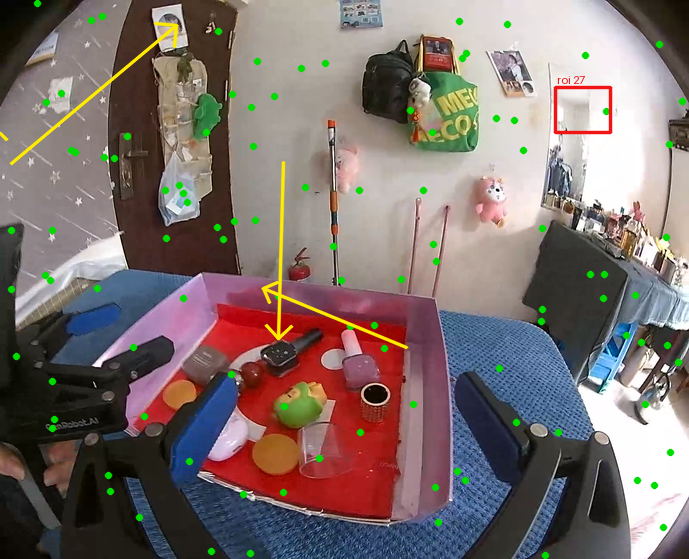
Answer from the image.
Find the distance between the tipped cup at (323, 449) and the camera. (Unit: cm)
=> about 16.5 centimetres
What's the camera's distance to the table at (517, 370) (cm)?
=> about 27.2 centimetres
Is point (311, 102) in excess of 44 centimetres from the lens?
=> yes
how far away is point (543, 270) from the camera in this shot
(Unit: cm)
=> about 114.9 centimetres
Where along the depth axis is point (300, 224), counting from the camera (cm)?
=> about 141.5 centimetres
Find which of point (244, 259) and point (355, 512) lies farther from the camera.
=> point (244, 259)
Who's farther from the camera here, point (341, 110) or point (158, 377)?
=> point (341, 110)
